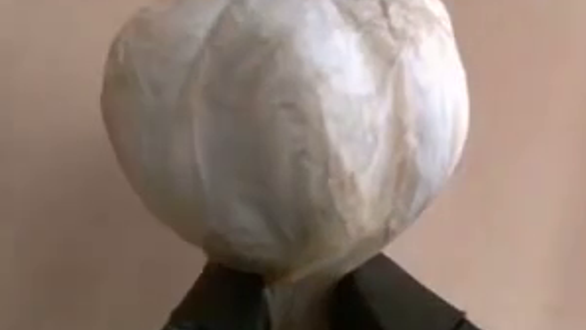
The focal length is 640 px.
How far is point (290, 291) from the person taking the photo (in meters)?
0.09

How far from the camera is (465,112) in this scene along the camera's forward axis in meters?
0.08

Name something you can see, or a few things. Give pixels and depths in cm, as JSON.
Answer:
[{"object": "white garlic bulb", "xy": [284, 112], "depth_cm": 6.9}]

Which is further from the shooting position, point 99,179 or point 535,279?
point 535,279

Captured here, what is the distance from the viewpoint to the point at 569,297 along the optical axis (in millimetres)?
155

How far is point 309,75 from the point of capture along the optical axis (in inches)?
2.71

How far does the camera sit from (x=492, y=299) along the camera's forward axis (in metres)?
0.15

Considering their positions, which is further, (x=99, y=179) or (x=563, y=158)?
(x=563, y=158)

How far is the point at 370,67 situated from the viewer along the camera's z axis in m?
0.07

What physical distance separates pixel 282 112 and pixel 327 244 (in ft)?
0.05

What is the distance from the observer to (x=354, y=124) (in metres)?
0.07

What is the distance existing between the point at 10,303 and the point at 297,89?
79 mm

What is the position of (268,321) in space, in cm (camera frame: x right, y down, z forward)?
(-0.3, 2.1, 8.6)

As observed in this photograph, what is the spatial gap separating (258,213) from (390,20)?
0.089ft

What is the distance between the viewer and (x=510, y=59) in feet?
0.54

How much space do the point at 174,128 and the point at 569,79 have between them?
12.6 cm

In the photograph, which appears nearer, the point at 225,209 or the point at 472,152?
the point at 225,209

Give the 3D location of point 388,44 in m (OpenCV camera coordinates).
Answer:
(0.011, -0.014, 0.075)
